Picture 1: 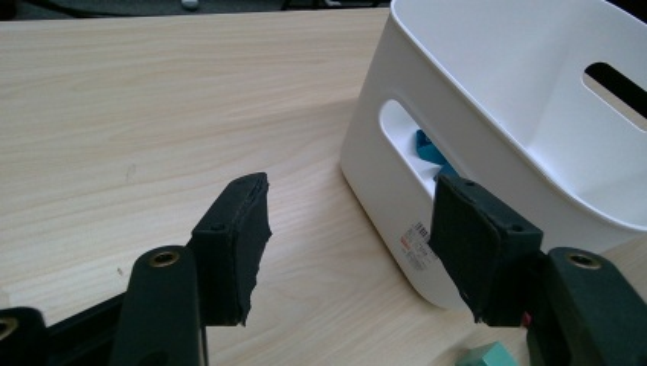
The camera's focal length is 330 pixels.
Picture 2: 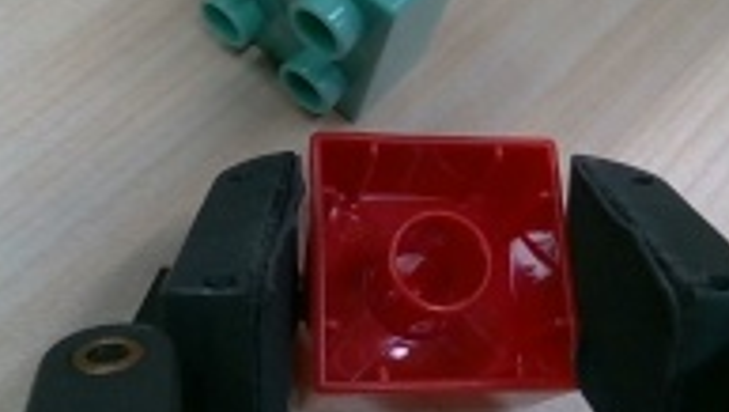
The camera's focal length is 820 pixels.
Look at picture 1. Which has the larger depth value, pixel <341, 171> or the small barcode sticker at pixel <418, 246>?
Pixel <341, 171>
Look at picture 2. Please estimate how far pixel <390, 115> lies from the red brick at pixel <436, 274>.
4.6 cm
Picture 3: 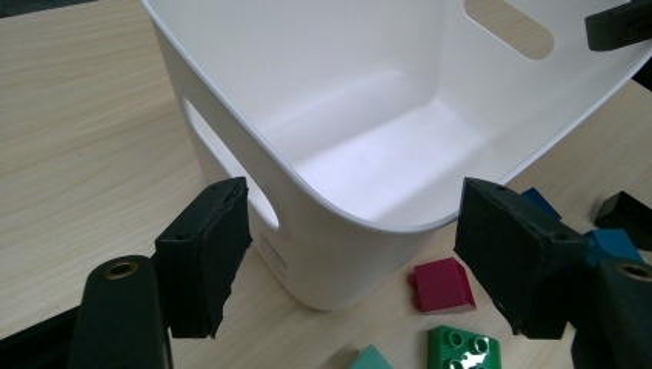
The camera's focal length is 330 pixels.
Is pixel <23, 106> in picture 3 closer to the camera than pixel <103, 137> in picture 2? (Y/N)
N
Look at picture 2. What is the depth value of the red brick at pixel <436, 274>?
9.0 cm
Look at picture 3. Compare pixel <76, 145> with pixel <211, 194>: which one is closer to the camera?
Pixel <211, 194>
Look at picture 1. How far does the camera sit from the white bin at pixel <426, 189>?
19.8 cm
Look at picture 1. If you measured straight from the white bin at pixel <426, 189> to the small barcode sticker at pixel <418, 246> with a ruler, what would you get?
4.3 cm
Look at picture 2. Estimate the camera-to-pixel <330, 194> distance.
9.4 cm
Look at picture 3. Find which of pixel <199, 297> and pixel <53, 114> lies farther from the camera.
Pixel <53, 114>
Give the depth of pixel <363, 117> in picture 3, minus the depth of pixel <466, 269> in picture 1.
24.6 cm
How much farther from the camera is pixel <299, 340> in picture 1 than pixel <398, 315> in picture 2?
12.6 cm
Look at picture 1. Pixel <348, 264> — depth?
25.2 cm
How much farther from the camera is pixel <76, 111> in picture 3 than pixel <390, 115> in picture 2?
15.4 cm
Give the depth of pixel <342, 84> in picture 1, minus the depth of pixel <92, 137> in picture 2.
26.2 cm
